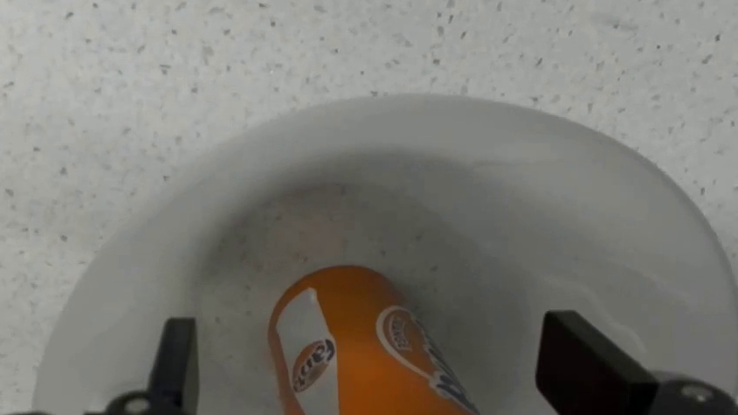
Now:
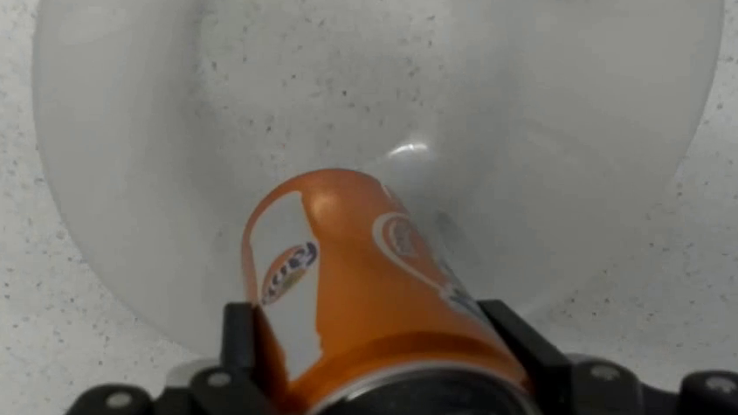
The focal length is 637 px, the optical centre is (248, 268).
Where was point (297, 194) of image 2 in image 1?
moved
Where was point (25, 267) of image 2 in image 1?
out of view
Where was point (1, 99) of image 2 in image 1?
out of view
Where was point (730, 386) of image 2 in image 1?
on the gripper
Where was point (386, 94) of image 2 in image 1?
hidden
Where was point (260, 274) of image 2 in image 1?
moved
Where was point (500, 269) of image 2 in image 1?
out of view
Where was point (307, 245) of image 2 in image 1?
moved
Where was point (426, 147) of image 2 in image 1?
hidden
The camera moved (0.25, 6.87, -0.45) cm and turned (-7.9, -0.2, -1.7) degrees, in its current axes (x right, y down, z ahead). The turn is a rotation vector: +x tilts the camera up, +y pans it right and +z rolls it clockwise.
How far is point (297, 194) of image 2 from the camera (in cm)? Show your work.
In image 1: it moved, so can't triangulate
Depth ≈ 18.8 cm
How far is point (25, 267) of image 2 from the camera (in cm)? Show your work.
In image 1: out of view, so can't triangulate
Depth ≈ 30.9 cm
